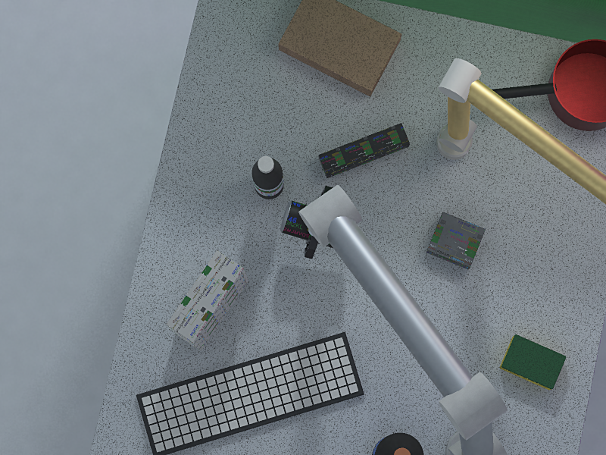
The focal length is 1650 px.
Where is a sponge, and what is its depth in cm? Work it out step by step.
Location: (532, 362)
Edges: (507, 351), (559, 373)
Span in pixels = sqrt((559 - 507)**2 + (373 - 351)**2) = 56 px
True span ~ 11.1 cm
Depth = focal length * true span / span in pixels = 1650 * 11.1 / 56 = 327.1 cm
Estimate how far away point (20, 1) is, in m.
4.25
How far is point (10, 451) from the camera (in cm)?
408.8
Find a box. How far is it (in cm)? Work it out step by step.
Location: (455, 240)
Edges: (435, 232), (477, 249)
Span in pixels = sqrt((477 - 435)**2 + (249 - 232)**2) = 45 px
True span ~ 9.0 cm
Depth = focal length * true span / span in pixels = 1650 * 9.0 / 45 = 330.0 cm
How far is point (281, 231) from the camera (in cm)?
321.6
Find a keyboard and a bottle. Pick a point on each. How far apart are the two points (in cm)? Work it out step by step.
Keyboard: at (249, 394), depth ~ 327.3 cm
Bottle: at (267, 177), depth ~ 317.3 cm
Gap across the image ~ 42.8 cm
Depth gap = 327.3 - 317.3 = 10.0 cm
Total distance = sqrt(gap across the image**2 + depth gap**2) = sqrt(42.8**2 + 10.0**2) = 44.0 cm
